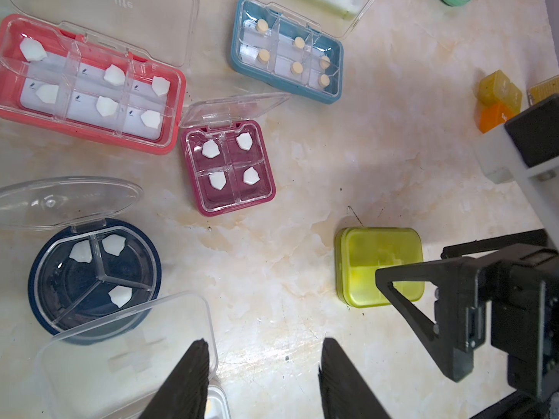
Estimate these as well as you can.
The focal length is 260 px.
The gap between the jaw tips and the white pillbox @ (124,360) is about 5.3 inches.
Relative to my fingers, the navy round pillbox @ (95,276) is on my left.
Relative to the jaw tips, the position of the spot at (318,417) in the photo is lower.
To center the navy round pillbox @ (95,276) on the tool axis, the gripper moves 4.2 inches left and 0.9 inches down.
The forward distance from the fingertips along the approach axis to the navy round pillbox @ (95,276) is 2.8 inches.
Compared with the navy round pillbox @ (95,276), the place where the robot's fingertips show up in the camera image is lower.
